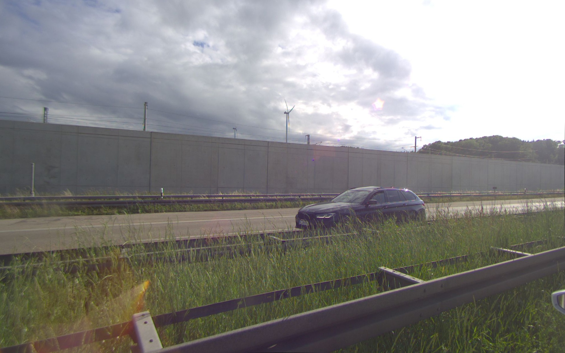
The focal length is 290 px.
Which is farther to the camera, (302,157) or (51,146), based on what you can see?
(302,157)

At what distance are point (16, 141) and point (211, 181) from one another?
41.5 ft

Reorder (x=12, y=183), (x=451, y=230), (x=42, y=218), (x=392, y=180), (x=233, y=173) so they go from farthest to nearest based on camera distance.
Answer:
(x=392, y=180)
(x=233, y=173)
(x=12, y=183)
(x=42, y=218)
(x=451, y=230)

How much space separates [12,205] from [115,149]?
26.4 ft

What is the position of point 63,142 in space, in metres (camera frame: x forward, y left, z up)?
(19.44, 14.86, 2.32)

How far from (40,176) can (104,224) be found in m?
12.9

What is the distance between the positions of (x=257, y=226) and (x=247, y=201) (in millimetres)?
9555

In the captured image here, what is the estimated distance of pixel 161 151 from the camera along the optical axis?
2262 centimetres

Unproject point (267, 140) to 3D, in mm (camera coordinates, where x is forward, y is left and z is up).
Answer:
(27208, 1620, 3459)

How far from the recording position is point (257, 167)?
26.7 metres

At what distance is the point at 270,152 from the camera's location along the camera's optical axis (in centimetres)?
2731

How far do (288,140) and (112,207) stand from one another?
16.7 m

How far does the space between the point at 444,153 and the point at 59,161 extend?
44042 millimetres

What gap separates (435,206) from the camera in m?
5.67

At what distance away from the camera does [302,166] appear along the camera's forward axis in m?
29.1

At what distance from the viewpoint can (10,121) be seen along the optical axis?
18.2 m

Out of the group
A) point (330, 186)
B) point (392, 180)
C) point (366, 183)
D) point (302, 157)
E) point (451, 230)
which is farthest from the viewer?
point (392, 180)

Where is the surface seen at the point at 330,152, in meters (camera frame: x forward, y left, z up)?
(31.08, -4.98, 2.65)

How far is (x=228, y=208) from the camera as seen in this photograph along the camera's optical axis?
18017 millimetres

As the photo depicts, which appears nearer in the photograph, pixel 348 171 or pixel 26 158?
pixel 26 158

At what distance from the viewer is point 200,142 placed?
24087 millimetres

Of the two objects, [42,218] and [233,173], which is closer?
[42,218]

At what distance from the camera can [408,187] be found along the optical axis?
123 ft
